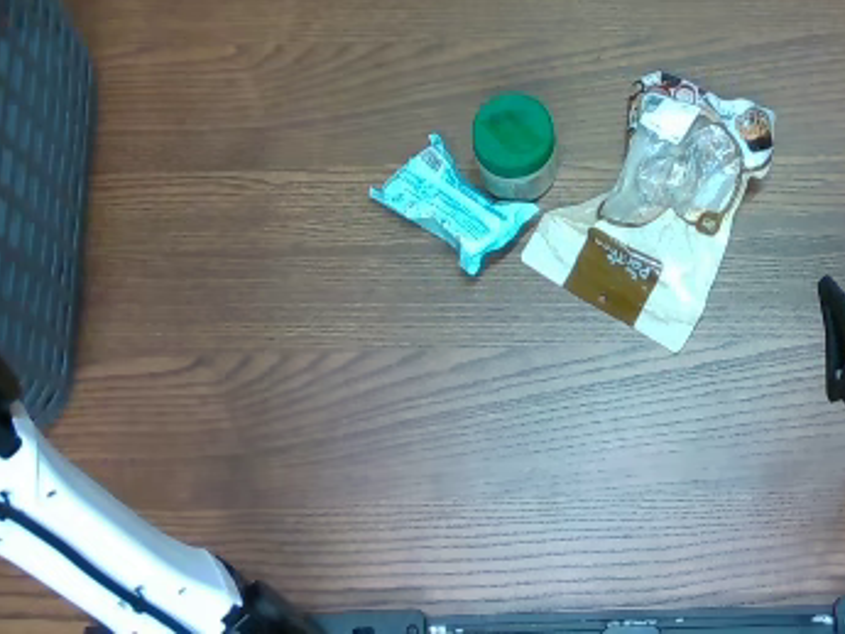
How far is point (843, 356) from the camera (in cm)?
72.9
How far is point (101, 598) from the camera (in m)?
0.61
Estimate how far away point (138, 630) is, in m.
0.63
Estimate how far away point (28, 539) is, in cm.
57.5
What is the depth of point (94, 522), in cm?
59.8
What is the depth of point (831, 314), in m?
0.73
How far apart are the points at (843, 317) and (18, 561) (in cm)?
48.8
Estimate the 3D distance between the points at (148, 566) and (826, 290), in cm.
44.0
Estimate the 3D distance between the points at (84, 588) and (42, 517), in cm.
5.5
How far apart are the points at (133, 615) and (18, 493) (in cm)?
11.2
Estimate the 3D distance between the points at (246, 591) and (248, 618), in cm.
3.7
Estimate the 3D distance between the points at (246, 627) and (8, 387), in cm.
22.0
